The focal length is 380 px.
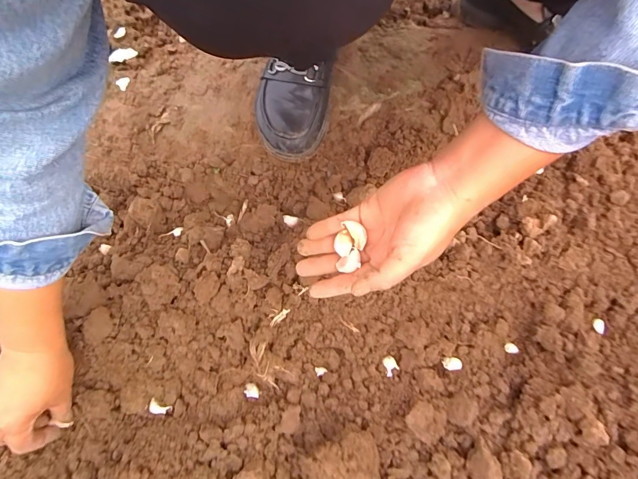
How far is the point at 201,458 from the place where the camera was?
37.1 centimetres

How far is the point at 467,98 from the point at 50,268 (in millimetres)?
555

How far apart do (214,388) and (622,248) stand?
1.749 ft

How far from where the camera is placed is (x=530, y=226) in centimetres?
46.3

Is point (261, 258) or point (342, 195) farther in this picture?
point (342, 195)

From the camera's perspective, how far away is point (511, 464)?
0.392 meters

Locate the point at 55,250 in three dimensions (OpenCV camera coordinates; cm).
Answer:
(-21.9, 0.9, 30.2)

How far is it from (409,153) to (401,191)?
0.241m

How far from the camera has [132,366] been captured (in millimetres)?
430

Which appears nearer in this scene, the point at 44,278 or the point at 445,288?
the point at 44,278

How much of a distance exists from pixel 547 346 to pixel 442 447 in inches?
6.78

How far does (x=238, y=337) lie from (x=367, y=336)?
15.3 cm

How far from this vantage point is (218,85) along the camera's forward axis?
1.772 ft

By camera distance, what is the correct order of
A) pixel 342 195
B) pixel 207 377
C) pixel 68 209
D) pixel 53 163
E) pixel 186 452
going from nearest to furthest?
pixel 53 163 < pixel 68 209 < pixel 186 452 < pixel 207 377 < pixel 342 195

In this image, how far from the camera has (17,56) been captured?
0.629ft

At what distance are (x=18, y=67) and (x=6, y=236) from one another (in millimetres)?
147

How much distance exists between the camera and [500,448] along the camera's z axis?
1.345ft

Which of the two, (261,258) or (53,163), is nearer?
(53,163)

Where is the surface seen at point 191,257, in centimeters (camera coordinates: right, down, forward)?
(-16.1, 2.3, 46.8)

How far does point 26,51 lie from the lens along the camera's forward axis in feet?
0.631

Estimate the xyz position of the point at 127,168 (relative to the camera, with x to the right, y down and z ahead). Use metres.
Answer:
(-0.261, -0.097, 0.500)

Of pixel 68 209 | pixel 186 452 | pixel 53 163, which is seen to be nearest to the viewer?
pixel 53 163

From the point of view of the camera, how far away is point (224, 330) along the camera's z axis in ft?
1.410
